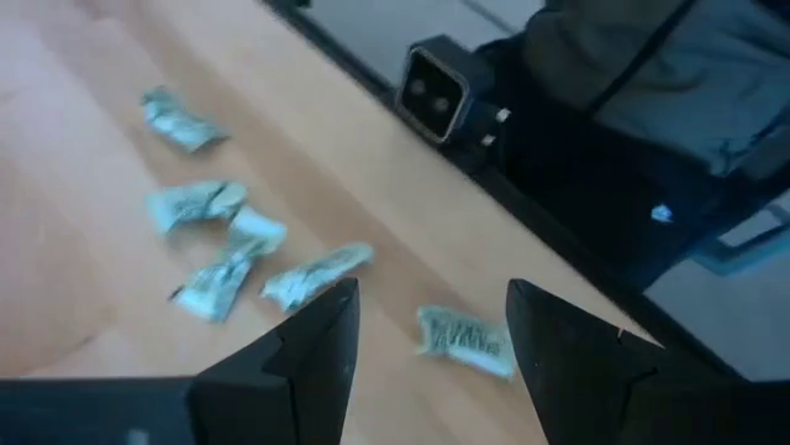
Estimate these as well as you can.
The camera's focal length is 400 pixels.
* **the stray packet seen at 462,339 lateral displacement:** Right: 1.7 centimetres
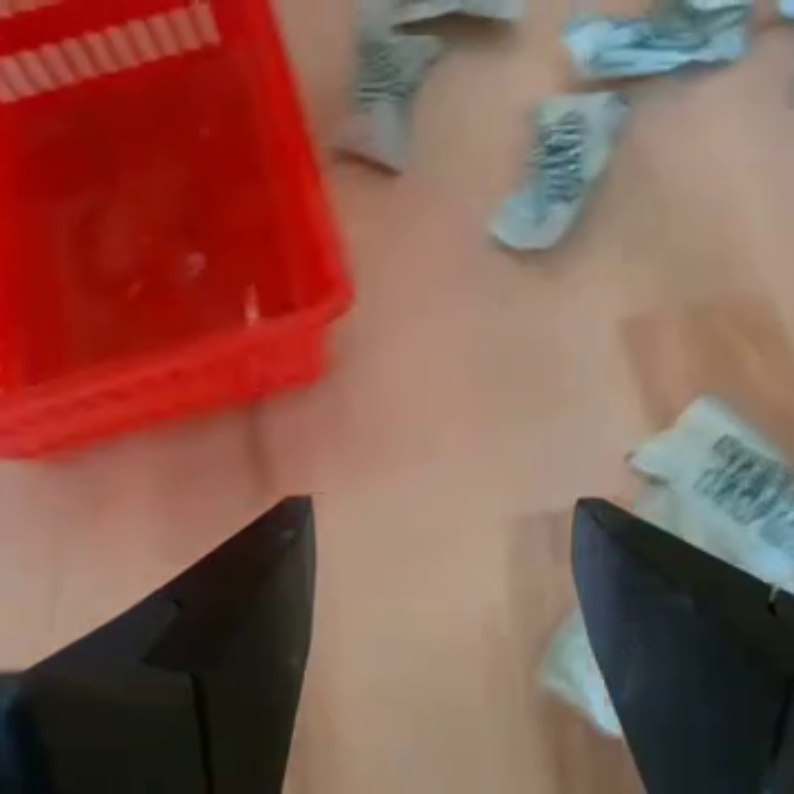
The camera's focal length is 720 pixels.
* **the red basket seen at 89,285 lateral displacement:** Left: 9.7 centimetres
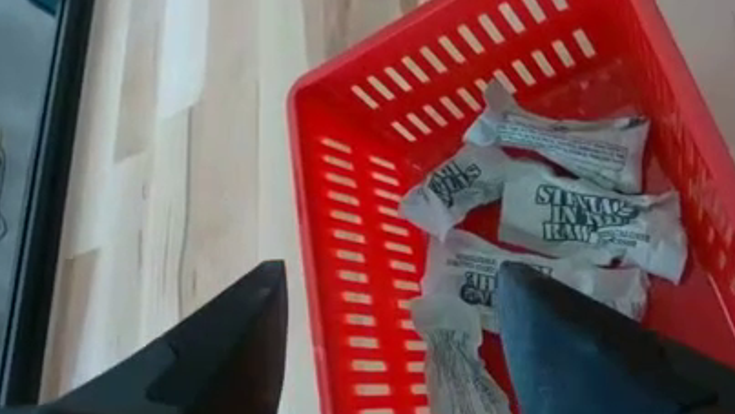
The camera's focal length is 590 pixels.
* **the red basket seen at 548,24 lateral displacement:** Right: 5.4 centimetres
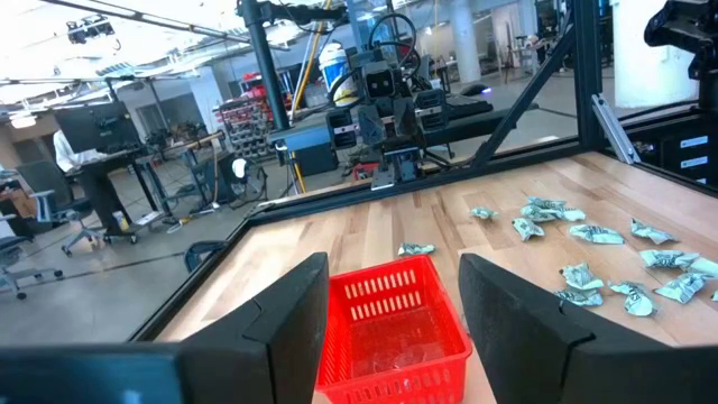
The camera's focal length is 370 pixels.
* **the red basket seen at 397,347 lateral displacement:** Right: 2.5 centimetres
